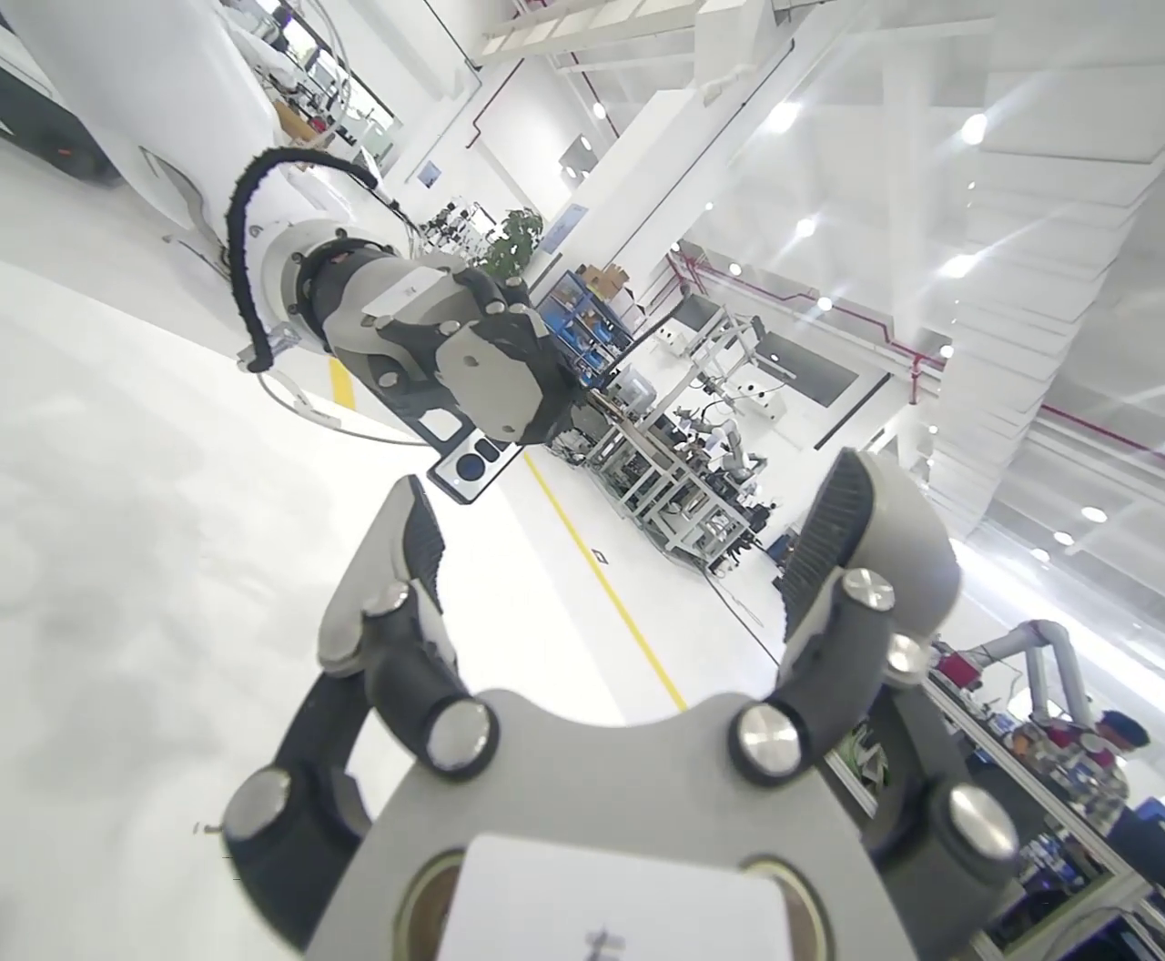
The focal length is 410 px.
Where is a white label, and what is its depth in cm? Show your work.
Position in the image: (528, 899)
Edges: (454, 897), (782, 897)
Span in pixels = 782 − 454 = 328 px
Real span ≈ 3.4 cm
Depth = focal length × real span ÷ span in pixels = 410 × 3.4 ÷ 328 = 4.2 cm
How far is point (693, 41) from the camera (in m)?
4.806
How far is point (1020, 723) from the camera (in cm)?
246.6
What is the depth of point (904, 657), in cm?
7.2
